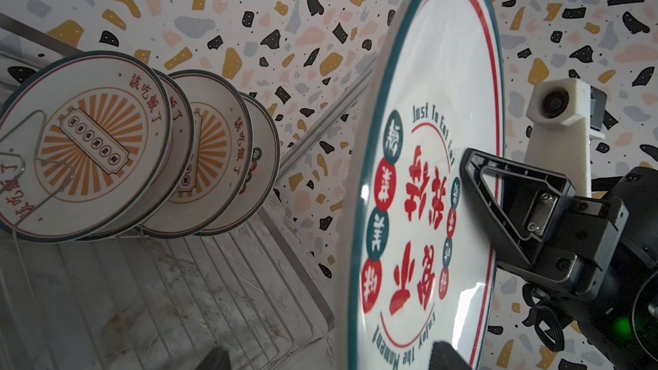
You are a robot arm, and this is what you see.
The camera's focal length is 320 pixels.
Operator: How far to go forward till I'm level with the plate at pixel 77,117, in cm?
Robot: 22.9 centimeters
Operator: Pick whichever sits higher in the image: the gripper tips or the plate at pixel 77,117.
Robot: the plate at pixel 77,117
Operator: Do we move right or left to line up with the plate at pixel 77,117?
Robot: left
